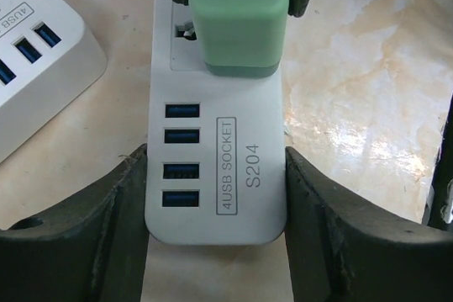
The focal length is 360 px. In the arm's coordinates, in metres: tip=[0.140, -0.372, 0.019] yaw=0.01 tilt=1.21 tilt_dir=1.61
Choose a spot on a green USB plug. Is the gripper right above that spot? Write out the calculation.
Green USB plug: at (238, 16)
Going straight down, the gripper lands at: (217, 155)
Error right in the image ≈ 0.009 m
Error up in the image ≈ 0.022 m
Image right, in the arm's axes = (cos(yaw), sin(yaw)) = (cos(0.01), sin(0.01)) = (1.000, 0.010)
Image up, in the arm's axes = (-sin(yaw), cos(yaw)) = (-0.010, 1.000)
Move = error right · image right + error up · image up = 0.009 · (1.000, 0.010) + 0.022 · (-0.010, 1.000) = (0.009, 0.022) m
New position = tip + move = (0.140, -0.372) + (0.009, 0.022) = (0.149, -0.350) m
Distance to move = √(0.009² + 0.022²) = 0.024 m
Lined up (within 0.02 m)? 0.024 ≥ 0.02, so no
